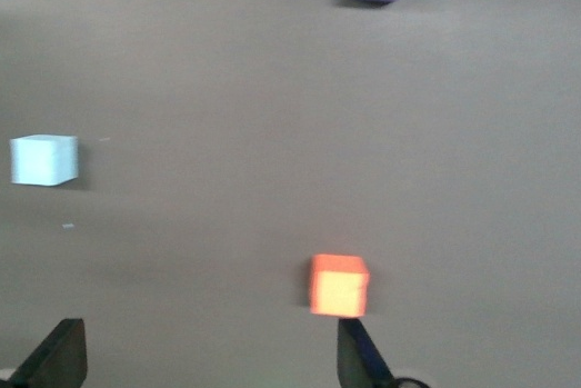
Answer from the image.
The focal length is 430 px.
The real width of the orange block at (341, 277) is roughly 72 mm.
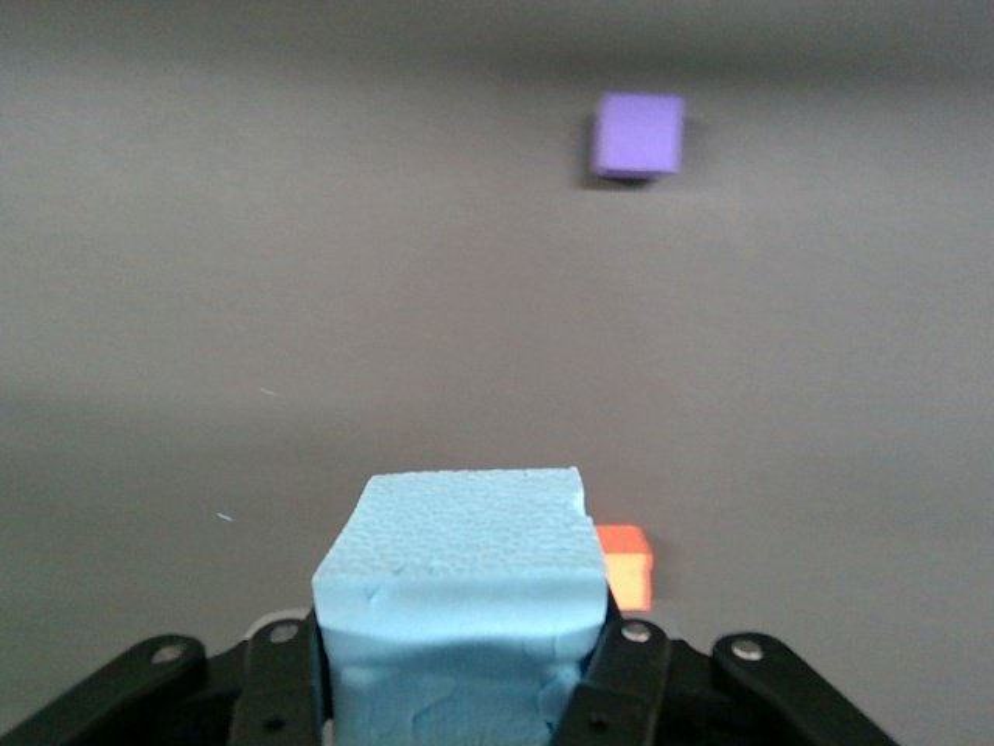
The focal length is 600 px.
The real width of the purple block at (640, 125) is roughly 72 mm.
